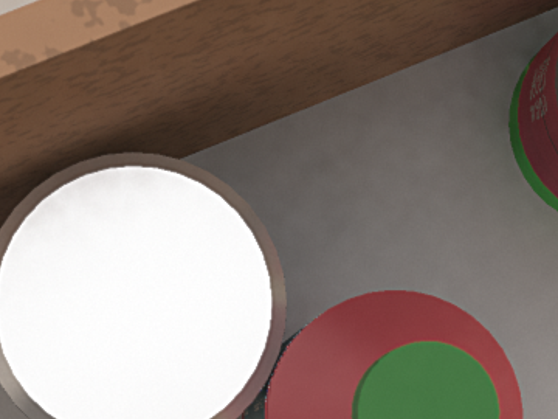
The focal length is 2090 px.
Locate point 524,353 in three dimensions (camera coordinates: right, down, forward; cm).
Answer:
(7.3, 4.2, 61.7)

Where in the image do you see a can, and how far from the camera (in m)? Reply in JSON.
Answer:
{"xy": [132, 306], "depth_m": 0.500}

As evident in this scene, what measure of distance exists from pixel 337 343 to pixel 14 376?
0.079m

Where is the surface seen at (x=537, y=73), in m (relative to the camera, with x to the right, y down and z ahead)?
(0.073, -0.038, 0.587)

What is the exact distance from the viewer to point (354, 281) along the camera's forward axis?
24.23 inches

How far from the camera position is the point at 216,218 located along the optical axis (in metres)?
0.504

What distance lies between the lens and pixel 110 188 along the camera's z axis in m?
0.503

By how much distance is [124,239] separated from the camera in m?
0.502

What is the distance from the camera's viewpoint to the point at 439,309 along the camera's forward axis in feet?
1.600

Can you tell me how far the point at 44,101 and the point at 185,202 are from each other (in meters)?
0.076

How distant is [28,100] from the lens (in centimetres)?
42.7

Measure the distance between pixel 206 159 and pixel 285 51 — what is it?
119mm

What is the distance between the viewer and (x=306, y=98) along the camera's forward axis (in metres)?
0.599

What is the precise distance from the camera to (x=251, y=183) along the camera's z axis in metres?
0.617
